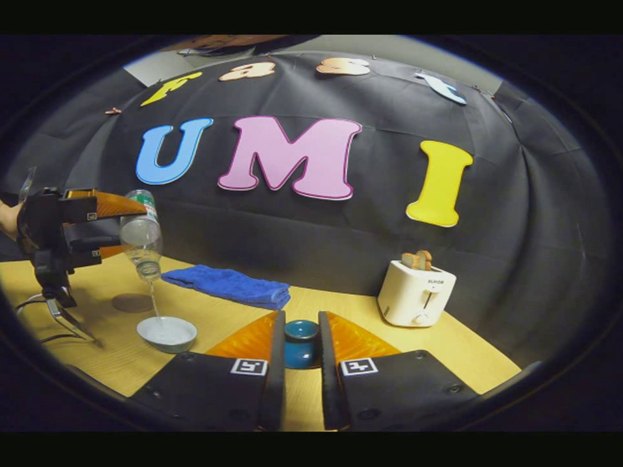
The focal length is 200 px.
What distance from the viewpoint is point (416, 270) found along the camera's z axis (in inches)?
15.77

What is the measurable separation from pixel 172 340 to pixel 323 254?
0.440m

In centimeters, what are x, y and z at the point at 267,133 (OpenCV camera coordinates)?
(-12.0, -32.6, 47.7)

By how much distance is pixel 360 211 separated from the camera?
19.99 inches

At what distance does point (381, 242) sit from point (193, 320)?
1.643 ft

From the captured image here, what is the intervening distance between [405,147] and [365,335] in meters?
0.563

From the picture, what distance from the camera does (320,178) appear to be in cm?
49.5

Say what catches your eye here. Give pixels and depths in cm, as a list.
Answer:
- teacup lid (301, 342): 10.7 cm
- toaster (416, 296): 34.6 cm

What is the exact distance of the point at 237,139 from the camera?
0.484 m

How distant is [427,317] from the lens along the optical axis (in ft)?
1.109

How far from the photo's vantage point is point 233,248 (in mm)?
551

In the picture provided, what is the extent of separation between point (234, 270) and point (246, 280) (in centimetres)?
7.3

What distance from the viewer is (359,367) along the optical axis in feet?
0.198

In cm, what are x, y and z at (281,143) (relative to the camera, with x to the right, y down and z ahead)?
(-7.6, -28.3, 48.1)

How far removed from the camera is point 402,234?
0.512m

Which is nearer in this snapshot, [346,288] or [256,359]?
[256,359]

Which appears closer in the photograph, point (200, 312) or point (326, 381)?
point (326, 381)

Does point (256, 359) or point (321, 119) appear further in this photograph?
point (321, 119)
